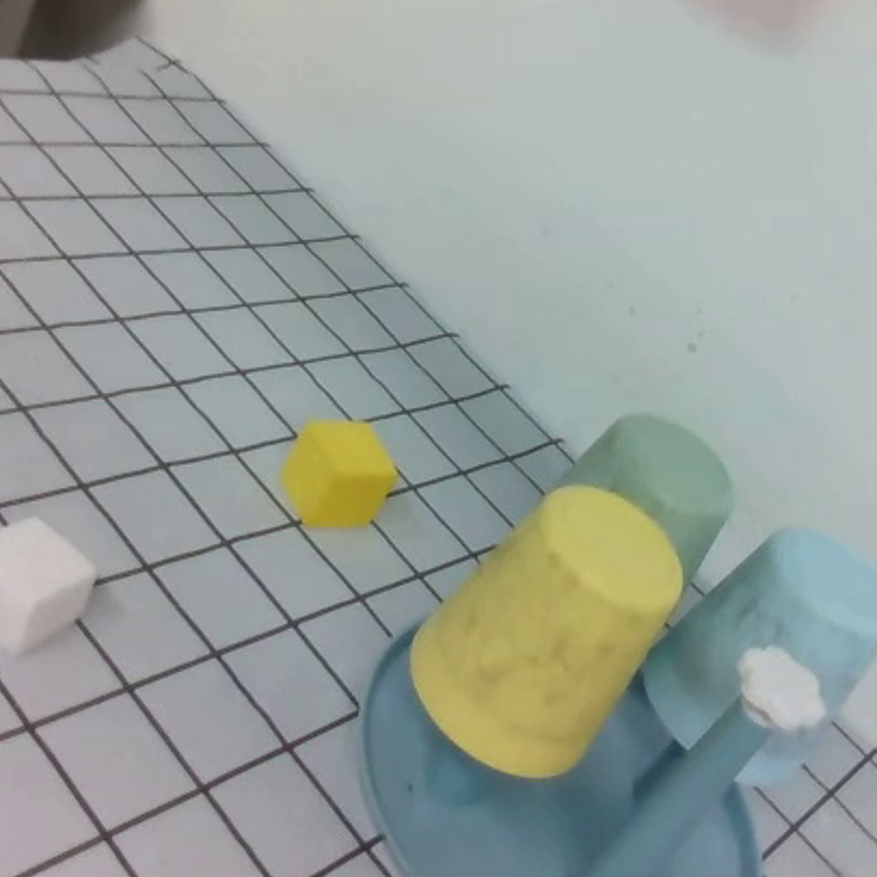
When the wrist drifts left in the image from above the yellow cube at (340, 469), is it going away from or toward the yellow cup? Away from.
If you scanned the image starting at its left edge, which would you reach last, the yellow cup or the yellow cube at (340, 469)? The yellow cup.
